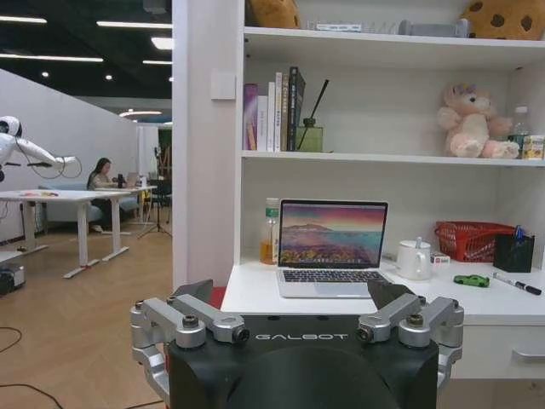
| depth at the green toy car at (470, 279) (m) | 0.886 |
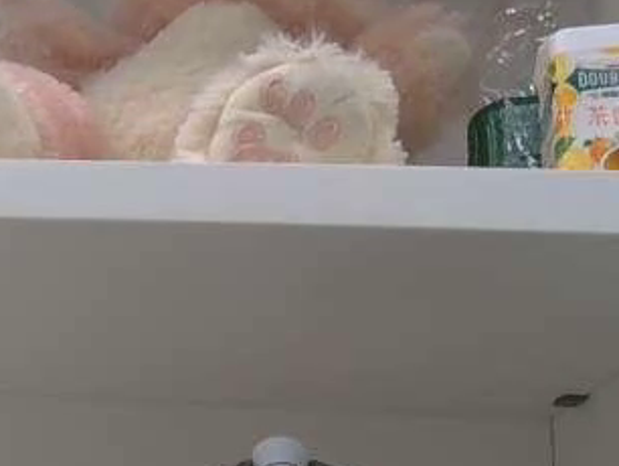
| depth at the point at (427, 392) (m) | 0.371 |
